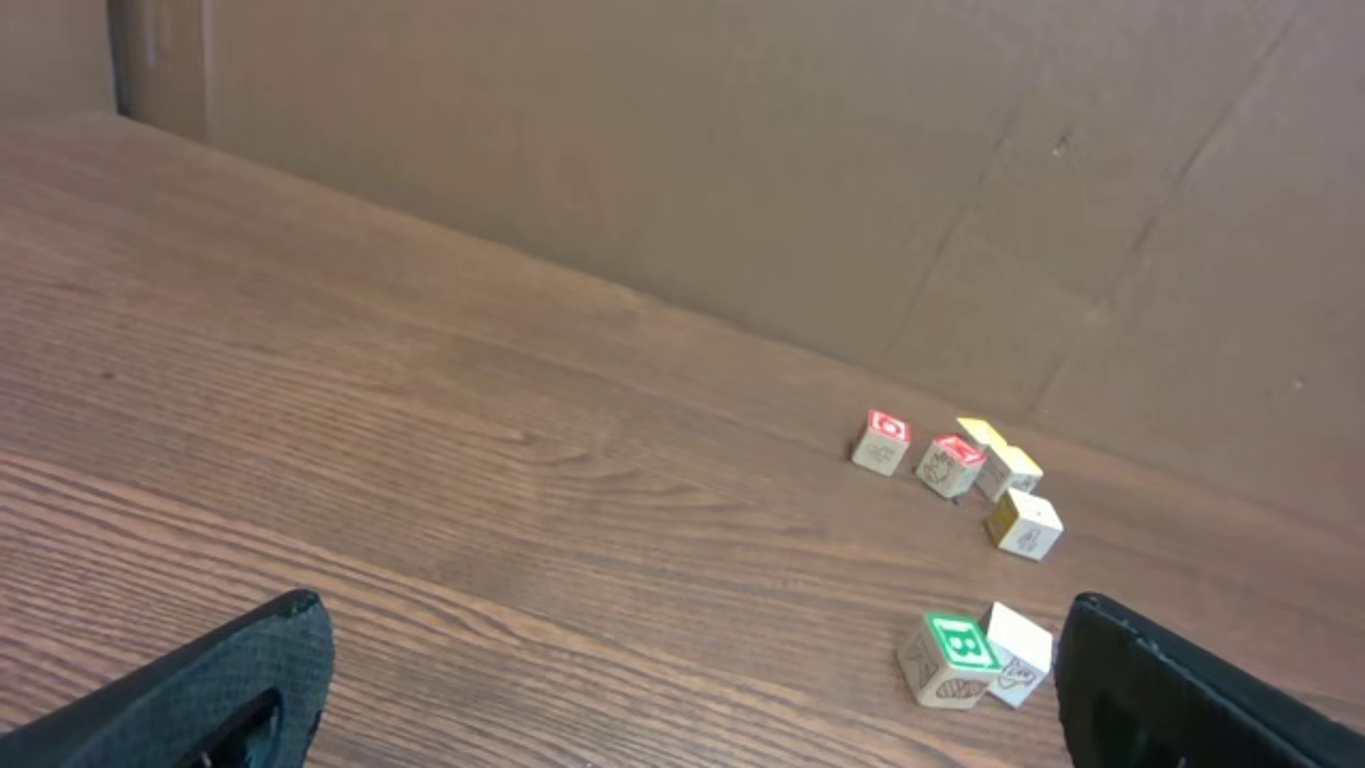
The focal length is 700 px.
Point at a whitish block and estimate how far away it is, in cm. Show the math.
Location: (950, 664)
Opposite edges: (922, 617), (971, 704)
Span in pixels = √((971 - 922)² + (704 - 617)²) = 100 px
Real span ≈ 4.5 cm
Depth = focal length × real span / span in pixels = 700 × 4.5 / 100 = 31.5 cm
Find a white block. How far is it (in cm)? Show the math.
Location: (884, 440)
Opposite edges: (872, 471), (893, 419)
Span in pixels = √((893 - 872)² + (471 - 419)²) = 56 px
Real span ≈ 3.9 cm
Depth = focal length × real span / span in pixels = 700 × 3.9 / 56 = 48.8 cm
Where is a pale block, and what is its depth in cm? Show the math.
Location: (1020, 523)
Opposite edges: (1009, 551), (1041, 500)
Span in pixels = √((1041 - 1009)² + (551 - 500)²) = 60 px
Real span ≈ 3.9 cm
Depth = focal length × real span / span in pixels = 700 × 3.9 / 60 = 45.5 cm
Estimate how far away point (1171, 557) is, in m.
0.512
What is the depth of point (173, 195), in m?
0.504
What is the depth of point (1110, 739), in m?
0.080
